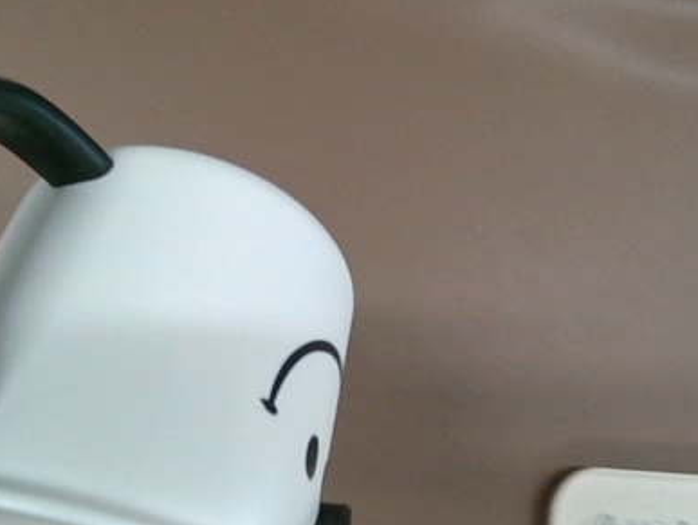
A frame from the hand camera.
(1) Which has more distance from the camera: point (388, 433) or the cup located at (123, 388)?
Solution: It would be point (388, 433).
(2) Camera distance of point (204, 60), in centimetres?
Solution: The depth is 48.2 cm.
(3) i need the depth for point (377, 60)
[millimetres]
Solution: 507 mm from the camera.
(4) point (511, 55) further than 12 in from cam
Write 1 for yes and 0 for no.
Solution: 1
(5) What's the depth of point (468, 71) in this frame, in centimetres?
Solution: Around 52.1 cm.
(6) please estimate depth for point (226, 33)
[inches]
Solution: Depth: 19.2 in.
